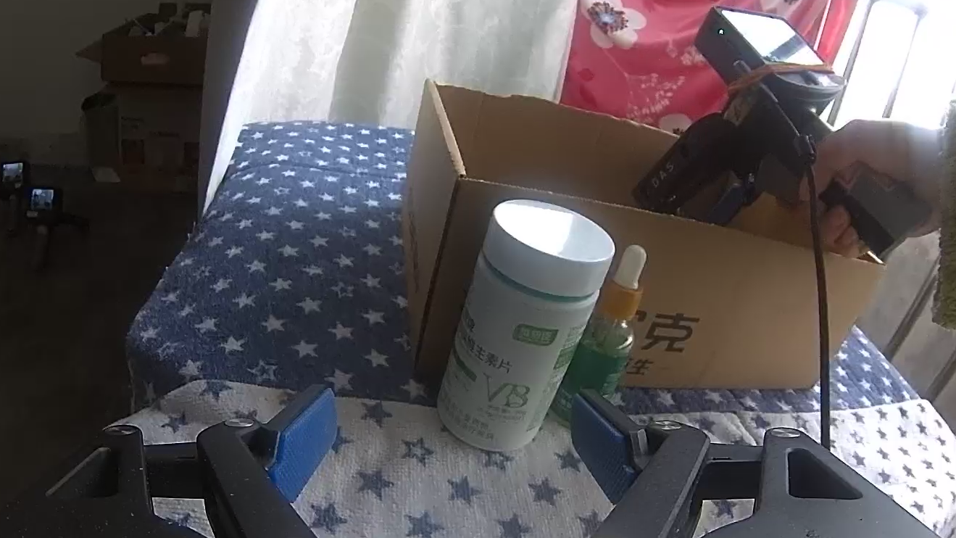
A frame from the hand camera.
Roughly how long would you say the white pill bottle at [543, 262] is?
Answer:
Roughly 114 millimetres
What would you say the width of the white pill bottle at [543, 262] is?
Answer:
Roughly 49 millimetres
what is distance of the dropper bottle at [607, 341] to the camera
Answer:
Roughly 251 millimetres
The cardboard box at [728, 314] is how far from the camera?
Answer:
Roughly 286 millimetres
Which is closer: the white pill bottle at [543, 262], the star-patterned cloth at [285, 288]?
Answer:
The white pill bottle
